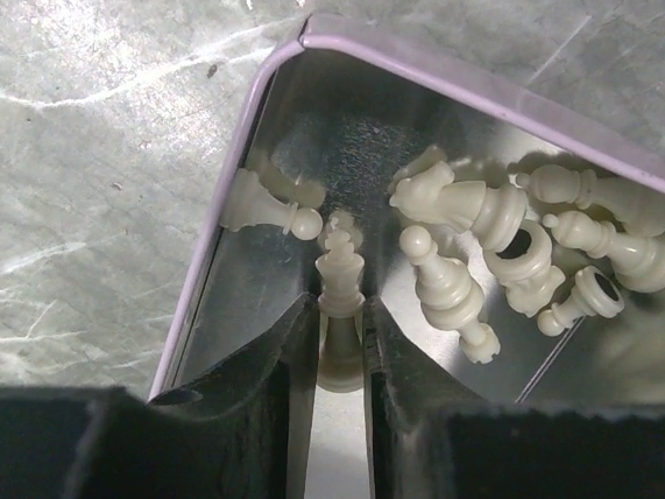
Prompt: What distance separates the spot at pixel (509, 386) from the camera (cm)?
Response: 16.7

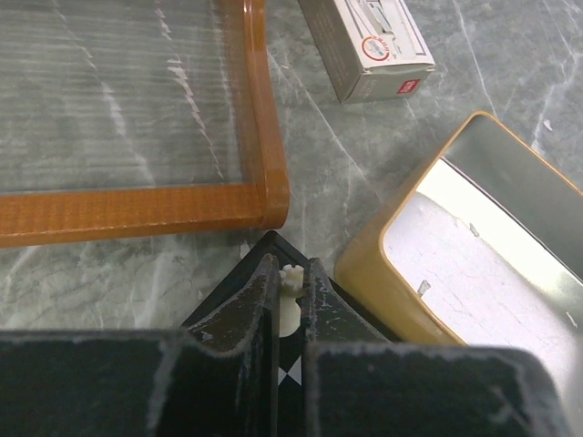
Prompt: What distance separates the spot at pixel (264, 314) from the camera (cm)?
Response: 9.2

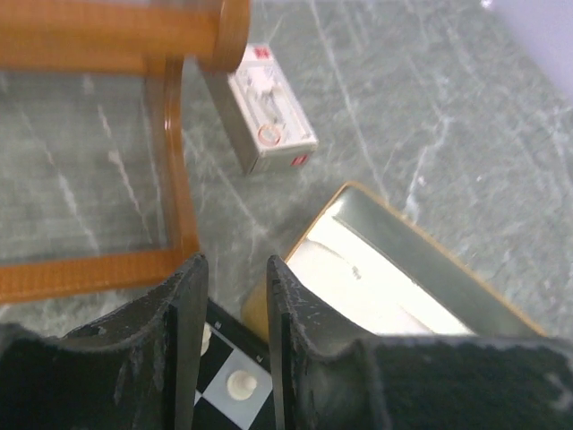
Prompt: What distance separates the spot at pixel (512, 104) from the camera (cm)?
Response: 51.0

